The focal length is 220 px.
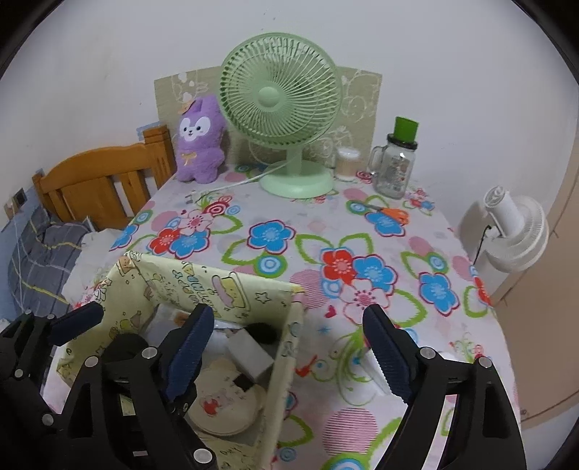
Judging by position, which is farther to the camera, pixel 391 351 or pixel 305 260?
pixel 305 260

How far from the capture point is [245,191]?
1.548ft

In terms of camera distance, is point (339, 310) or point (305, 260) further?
point (305, 260)

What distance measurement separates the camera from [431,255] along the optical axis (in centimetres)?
33.7

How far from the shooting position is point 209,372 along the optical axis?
0.19 metres

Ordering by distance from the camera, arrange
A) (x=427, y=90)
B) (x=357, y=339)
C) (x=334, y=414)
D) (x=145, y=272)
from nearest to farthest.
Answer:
(x=334, y=414)
(x=145, y=272)
(x=357, y=339)
(x=427, y=90)

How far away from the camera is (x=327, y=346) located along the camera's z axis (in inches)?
9.12

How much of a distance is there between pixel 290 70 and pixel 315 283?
313mm

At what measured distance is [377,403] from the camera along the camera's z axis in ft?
0.58

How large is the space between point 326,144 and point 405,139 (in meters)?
0.22

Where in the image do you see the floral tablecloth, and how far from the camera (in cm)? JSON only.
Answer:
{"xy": [326, 231], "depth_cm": 37.5}

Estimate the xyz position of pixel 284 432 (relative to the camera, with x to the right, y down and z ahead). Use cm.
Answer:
(-0.3, 18.0, 16.1)

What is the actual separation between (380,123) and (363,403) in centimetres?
58.9

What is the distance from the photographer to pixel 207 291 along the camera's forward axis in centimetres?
20.1

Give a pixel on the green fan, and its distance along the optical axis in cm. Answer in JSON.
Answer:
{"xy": [280, 105], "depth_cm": 29.0}

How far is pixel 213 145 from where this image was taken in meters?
0.46

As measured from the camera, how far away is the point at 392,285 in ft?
0.96

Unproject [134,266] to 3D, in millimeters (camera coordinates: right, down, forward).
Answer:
(-166, 21, 201)

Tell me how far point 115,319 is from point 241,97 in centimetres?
36.0
